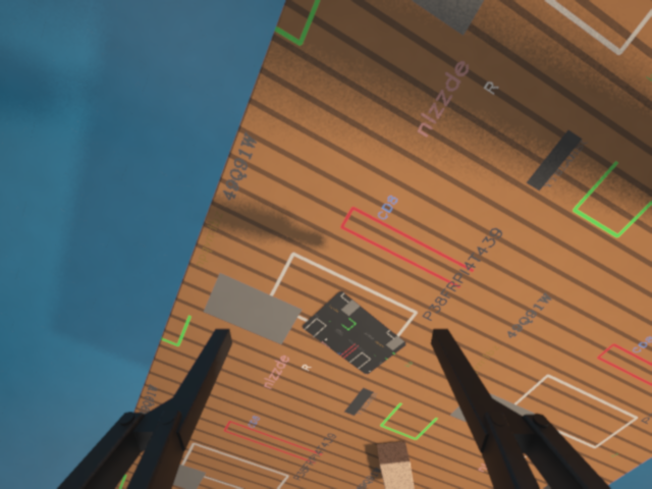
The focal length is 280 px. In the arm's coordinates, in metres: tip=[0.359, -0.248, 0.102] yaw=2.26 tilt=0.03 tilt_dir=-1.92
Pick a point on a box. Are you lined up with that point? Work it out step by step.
Box: pixel (395, 466)
Going straight down, the gripper lands at: (332, 262)
Error right in the picture: about 0.067 m
Error up in the picture: about -0.229 m
Picture right, in the arm's axes = (cos(yaw), sin(yaw)) = (cos(2.26), sin(2.26)) = (-0.636, 0.772)
Picture up, in the arm's axes = (-sin(yaw), cos(yaw)) = (-0.772, -0.636)
Move = error right * picture right + error up * picture up = 0.067 * (-0.636, 0.772) + (-0.229) * (-0.772, -0.636) = (0.134, 0.197) m
Target = tip + move = (0.359, -0.248) + (0.134, 0.197) = (0.493, -0.051) m
Length of the move = sqrt(0.134^2 + 0.197^2) = 0.238 m
Lined up (within 0.02 m)? 0.238 >= 0.02, so no
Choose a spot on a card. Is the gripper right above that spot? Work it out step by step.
Card: pixel (354, 333)
Going straight down, the gripper lands at: (332, 262)
Error right in the picture: about 0.020 m
Error up in the picture: about -0.072 m
Picture right, in the arm's axes = (cos(yaw), sin(yaw)) = (cos(2.26), sin(2.26)) = (-0.636, 0.772)
Picture up, in the arm's axes = (-sin(yaw), cos(yaw)) = (-0.772, -0.636)
Move = error right * picture right + error up * picture up = 0.020 * (-0.636, 0.772) + (-0.072) * (-0.772, -0.636) = (0.043, 0.061) m
Target = tip + move = (0.359, -0.248) + (0.043, 0.061) = (0.402, -0.187) m
Length of the move = sqrt(0.043^2 + 0.061^2) = 0.075 m
Lined up (within 0.02 m)? 0.075 >= 0.02, so no
